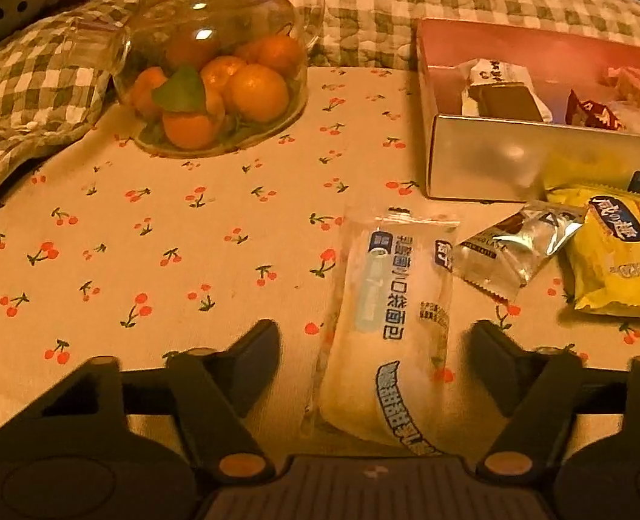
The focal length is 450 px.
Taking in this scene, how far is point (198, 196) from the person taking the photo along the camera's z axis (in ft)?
0.784

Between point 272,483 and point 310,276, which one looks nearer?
point 272,483

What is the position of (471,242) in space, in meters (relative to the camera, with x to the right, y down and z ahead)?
(0.063, -0.007, 0.183)

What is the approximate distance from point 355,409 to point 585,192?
15.3 centimetres

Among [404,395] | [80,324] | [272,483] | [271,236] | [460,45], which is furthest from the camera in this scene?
[460,45]

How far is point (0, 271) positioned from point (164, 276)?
0.094 m

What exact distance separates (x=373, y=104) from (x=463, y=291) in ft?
0.581

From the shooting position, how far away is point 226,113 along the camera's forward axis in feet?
0.869

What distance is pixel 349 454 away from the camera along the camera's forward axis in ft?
0.433

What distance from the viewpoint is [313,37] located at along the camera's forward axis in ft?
1.128

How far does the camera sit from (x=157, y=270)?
20.0 centimetres

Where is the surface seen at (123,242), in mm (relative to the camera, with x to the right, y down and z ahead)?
(-101, -8, 216)

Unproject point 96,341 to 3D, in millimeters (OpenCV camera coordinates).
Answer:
(-94, 35, 171)

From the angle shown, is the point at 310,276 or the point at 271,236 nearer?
the point at 310,276

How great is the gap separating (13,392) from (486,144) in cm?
23.7

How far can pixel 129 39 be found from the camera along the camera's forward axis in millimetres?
230

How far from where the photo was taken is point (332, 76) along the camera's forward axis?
13.47 inches

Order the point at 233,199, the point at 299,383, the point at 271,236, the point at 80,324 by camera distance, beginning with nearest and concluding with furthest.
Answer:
the point at 299,383 < the point at 80,324 < the point at 271,236 < the point at 233,199

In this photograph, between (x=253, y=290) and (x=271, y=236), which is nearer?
(x=253, y=290)

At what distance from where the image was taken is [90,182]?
0.255m

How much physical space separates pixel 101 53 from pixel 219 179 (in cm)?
14.8

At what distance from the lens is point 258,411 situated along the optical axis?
0.146m

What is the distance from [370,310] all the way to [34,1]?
0.520 metres
